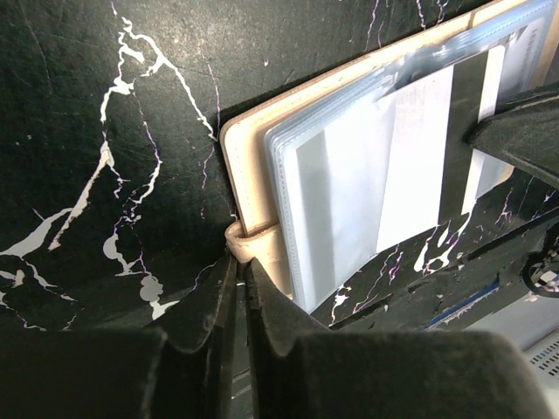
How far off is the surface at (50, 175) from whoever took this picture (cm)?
approx. 9.2 centimetres
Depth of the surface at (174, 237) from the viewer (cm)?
approx. 12.6 centimetres
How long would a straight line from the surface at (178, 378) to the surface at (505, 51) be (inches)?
approx. 6.7 inches
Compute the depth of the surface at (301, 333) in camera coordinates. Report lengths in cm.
approx. 7.5 centimetres
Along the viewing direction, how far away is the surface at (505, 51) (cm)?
approx. 15.6 centimetres
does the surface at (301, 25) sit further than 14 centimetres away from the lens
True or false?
false
